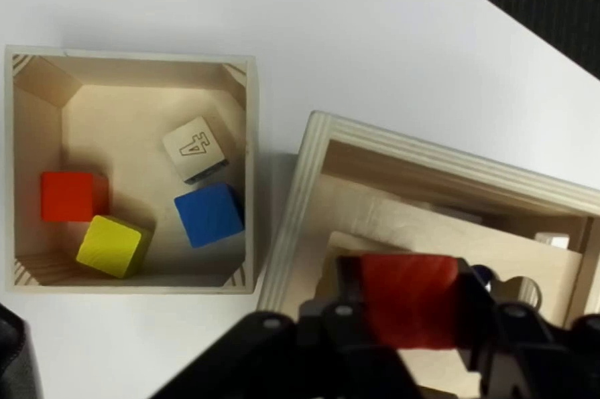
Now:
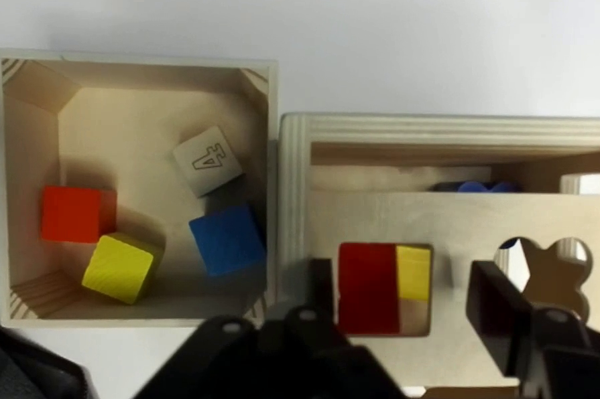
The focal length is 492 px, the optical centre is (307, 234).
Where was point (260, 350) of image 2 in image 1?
on the gripper
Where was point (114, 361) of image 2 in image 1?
[55, 320]
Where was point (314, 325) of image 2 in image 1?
on the gripper
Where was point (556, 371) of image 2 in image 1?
on the gripper
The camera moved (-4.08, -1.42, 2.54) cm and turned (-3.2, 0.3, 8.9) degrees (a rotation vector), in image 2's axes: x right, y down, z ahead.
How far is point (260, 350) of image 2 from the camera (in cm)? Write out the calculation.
Same point in image 1: it moves with the camera, so can't triangulate
Depth ~ 11.8 cm
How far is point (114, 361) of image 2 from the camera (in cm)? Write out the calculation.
Same point in image 1: (55, 320)
Lens distortion: small
Without the rotation = (55, 320) rotated by (3.2, -0.3, -8.9) degrees = (68, 330)
Disparity in x = 68 - 114 = -46 px
Pixels from centre = 68 - 307 = -239 px
Depth = (focal length * move right - pixels from centre * move ahead) / disparity = (492 * (-4.08) - (-239) * 2.54) / (-46) = (-2007.36 - (-607.06)) / (-46) = -1400.3 / (-46) = 30.4 cm
